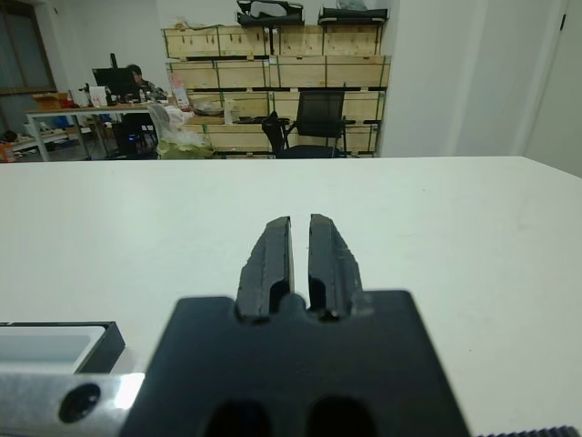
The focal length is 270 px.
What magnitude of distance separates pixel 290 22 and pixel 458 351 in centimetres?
311.8

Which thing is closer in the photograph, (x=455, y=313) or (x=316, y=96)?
(x=455, y=313)

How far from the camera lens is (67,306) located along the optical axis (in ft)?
0.688

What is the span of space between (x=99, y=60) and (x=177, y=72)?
76.49 inches

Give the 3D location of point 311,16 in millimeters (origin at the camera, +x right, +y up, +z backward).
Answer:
(104, 2068, -2558)

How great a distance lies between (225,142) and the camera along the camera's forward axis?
2.669 m

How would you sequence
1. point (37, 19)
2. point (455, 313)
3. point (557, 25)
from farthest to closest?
point (37, 19) > point (557, 25) > point (455, 313)

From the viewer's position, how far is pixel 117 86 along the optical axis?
11.583ft

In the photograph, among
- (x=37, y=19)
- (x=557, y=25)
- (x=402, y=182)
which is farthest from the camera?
(x=37, y=19)

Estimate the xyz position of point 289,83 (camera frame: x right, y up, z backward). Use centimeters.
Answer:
(-10.7, 145.8, -261.9)

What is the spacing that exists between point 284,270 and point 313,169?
19.55 inches

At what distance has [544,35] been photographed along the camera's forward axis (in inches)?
82.70

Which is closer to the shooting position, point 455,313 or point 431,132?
point 455,313

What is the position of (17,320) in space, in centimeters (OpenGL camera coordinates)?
(-21.3, -6.5, -19.6)

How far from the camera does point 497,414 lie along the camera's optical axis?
137 millimetres

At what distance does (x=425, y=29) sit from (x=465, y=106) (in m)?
0.732

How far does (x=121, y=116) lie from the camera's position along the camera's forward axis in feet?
11.598

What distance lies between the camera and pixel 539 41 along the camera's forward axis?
6.972ft

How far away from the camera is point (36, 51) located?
3.839 m

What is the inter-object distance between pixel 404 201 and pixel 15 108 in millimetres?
5659

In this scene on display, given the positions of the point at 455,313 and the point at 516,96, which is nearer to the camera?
the point at 455,313

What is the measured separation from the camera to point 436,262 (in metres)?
0.260

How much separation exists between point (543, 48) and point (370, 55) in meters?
1.416
